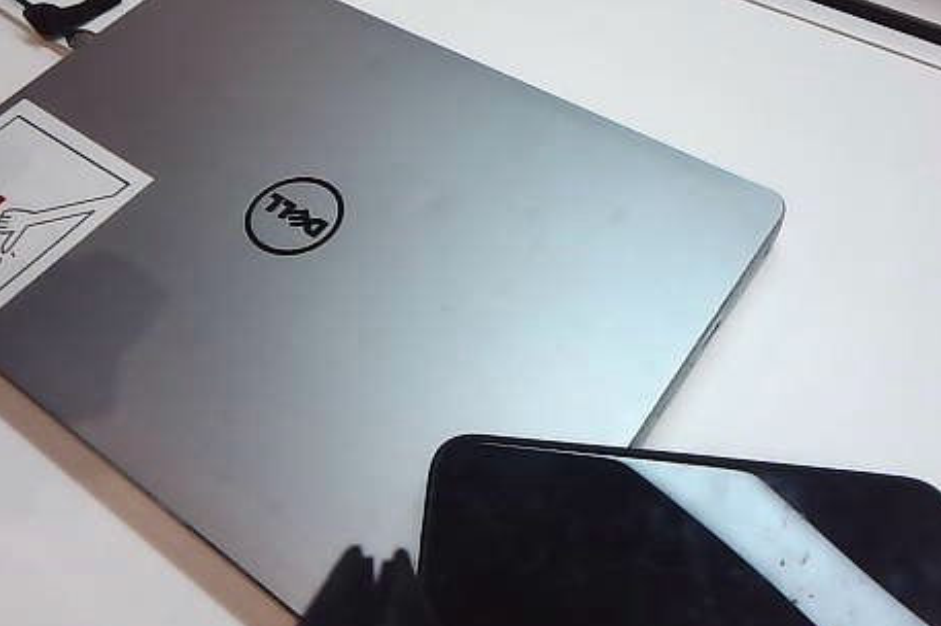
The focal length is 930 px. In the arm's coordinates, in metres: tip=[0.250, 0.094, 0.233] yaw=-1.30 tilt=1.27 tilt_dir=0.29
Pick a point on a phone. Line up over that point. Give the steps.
Phone: pixel (705, 579)
Going straight down, the gripper lands: below the picture
Error right in the picture ≈ 0.070 m
Error up in the picture ≈ 0.070 m
Picture right, in the arm's axes = (cos(yaw), sin(yaw)) = (cos(-1.30), sin(-1.30)) = (0.267, -0.964)
Picture up, in the arm's axes = (-sin(yaw), cos(yaw)) = (0.964, 0.267)
Move = error right × picture right + error up × picture up = 0.070 × (0.267, -0.964) + 0.070 × (0.964, 0.267) = (0.086, -0.049) m
Target = tip + move = (0.250, 0.094) + (0.086, -0.049) = (0.336, 0.045) m
Length of the move = √(0.086² + (-0.049)²) = 0.099 m
Lined up before moving (within 0.02 m)? 0.099 ≥ 0.02, so no
